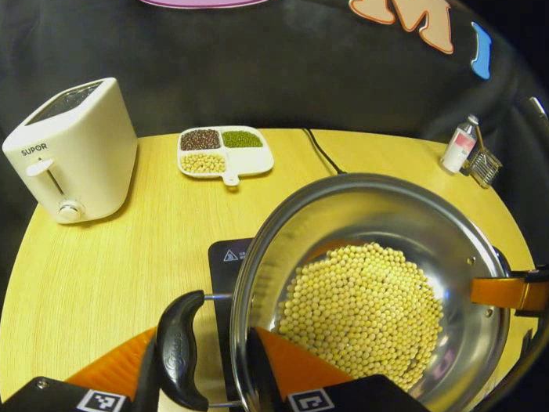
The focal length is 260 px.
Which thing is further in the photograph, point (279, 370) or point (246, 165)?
point (246, 165)

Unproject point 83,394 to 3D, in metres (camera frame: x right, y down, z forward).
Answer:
(-0.058, 0.073, 0.041)

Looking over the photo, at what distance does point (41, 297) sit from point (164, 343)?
21.9 centimetres

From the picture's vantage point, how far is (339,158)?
479mm

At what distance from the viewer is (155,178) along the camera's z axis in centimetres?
35.3

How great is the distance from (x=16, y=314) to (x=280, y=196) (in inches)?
15.74

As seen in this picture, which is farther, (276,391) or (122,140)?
(122,140)

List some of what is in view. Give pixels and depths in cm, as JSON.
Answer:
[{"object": "table", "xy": [81, 283], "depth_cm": 20.4}, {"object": "divided bean dish", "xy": [226, 151], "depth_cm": 40.7}, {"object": "toaster", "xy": [72, 149], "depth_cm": 19.5}, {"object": "induction cooktop", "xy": [229, 267], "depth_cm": 22.0}]

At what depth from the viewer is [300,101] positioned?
48.0 cm

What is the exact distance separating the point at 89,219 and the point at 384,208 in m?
0.351

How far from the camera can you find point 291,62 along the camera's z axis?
40.3 cm

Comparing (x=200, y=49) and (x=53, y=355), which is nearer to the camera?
(x=53, y=355)

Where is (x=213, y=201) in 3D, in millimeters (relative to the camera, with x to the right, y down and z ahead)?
(-83, -7, 336)

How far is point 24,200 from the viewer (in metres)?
0.330

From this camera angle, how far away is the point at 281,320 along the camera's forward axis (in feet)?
0.585

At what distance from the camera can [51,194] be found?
0.701ft

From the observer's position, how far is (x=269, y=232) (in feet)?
0.515

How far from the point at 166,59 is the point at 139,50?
0.053 metres
